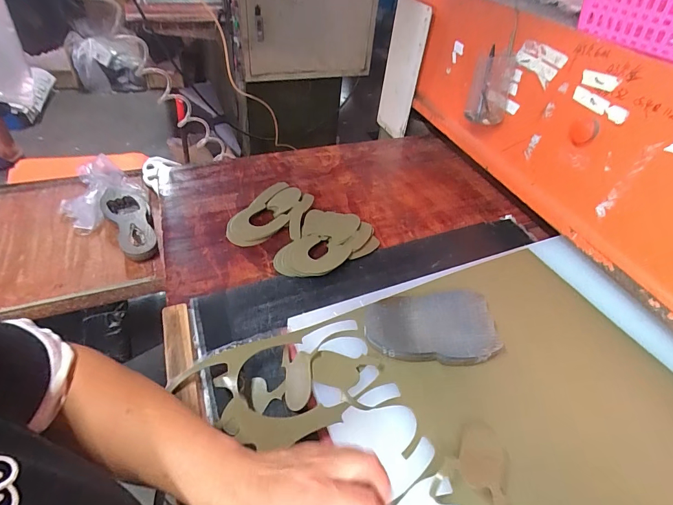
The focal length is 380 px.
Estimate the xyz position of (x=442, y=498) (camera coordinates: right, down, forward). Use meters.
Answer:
(0.106, 0.247, 0.386)

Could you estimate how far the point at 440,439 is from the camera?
1.408 ft

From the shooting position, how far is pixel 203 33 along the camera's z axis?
6.356ft

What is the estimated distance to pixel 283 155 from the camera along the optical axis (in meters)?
0.914

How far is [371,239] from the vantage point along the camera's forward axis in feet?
2.272

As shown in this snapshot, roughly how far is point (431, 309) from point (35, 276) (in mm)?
864

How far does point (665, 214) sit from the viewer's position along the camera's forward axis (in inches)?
20.32

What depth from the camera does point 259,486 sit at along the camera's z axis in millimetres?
268

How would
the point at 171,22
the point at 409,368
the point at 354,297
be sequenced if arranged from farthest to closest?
1. the point at 171,22
2. the point at 354,297
3. the point at 409,368

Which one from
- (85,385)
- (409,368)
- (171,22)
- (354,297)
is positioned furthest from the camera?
(171,22)

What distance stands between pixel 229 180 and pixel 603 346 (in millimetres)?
737

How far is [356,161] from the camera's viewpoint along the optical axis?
3.026ft

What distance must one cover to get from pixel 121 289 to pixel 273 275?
427mm

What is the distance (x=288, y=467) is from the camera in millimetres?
277

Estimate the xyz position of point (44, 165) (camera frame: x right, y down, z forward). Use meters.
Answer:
(-1.473, -0.440, 1.940)

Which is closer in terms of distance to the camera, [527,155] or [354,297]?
[354,297]

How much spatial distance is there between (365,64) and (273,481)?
1901mm

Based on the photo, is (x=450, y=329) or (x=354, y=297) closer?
(x=450, y=329)

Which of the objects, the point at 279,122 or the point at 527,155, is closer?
the point at 527,155

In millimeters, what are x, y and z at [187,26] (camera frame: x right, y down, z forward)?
(-800, -1212, 2058)

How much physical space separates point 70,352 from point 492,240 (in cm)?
64.0

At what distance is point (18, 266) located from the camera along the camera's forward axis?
2.848 ft

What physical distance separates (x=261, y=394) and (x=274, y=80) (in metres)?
1.641
